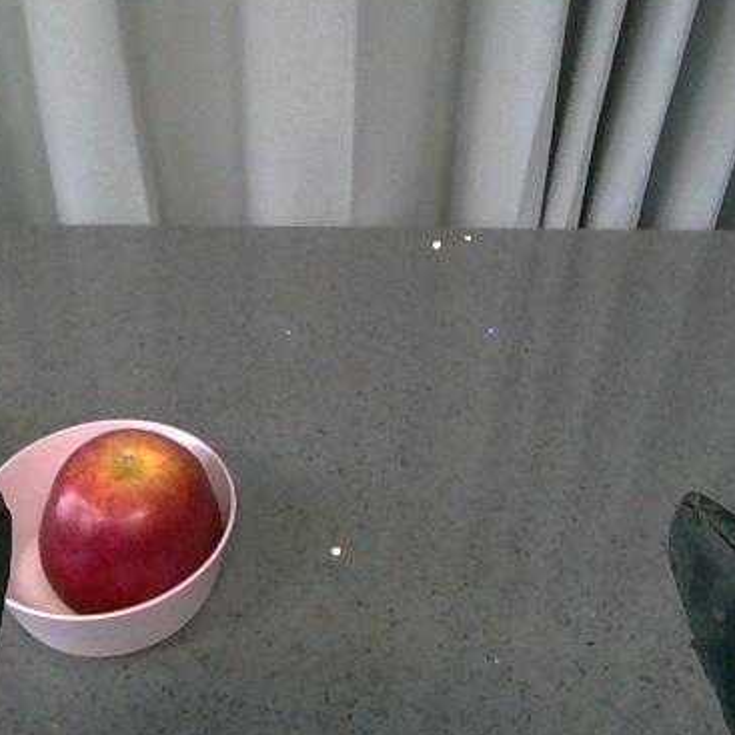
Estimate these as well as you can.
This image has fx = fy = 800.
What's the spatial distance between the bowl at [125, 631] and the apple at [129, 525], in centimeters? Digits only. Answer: 4.6
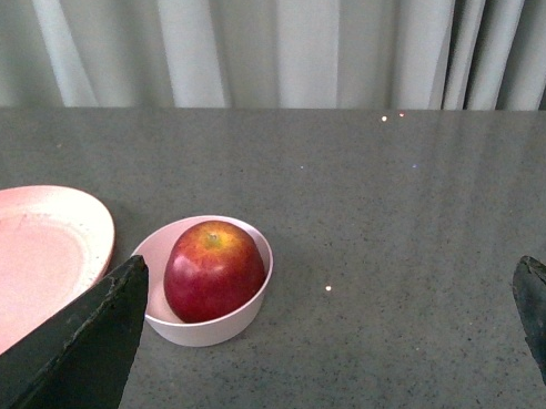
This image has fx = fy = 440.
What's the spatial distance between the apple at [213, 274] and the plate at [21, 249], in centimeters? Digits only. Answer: 24.4
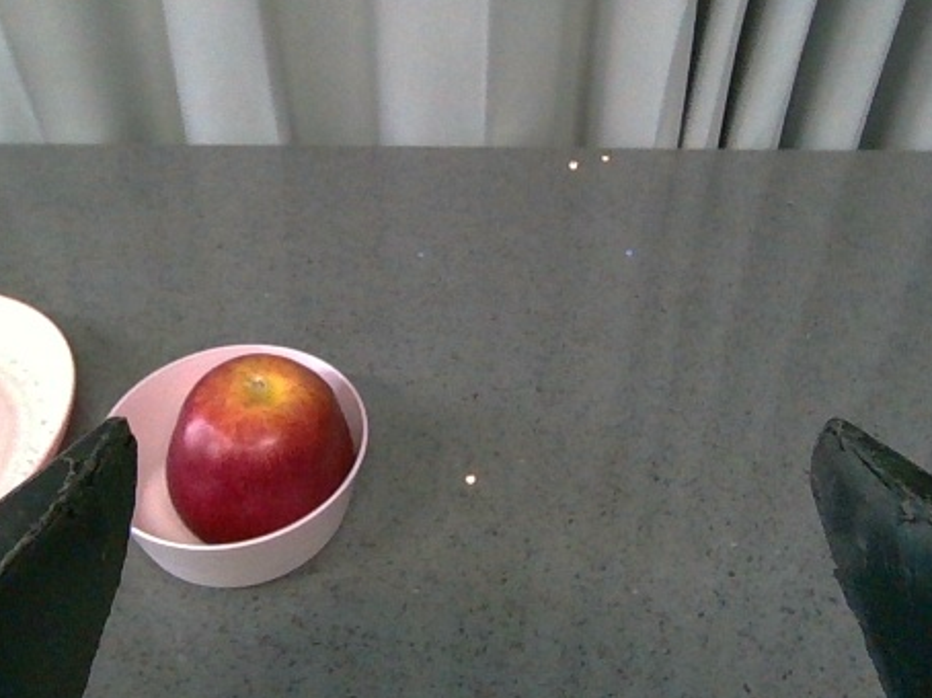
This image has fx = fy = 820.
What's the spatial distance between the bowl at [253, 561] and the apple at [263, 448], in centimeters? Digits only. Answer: 4.7
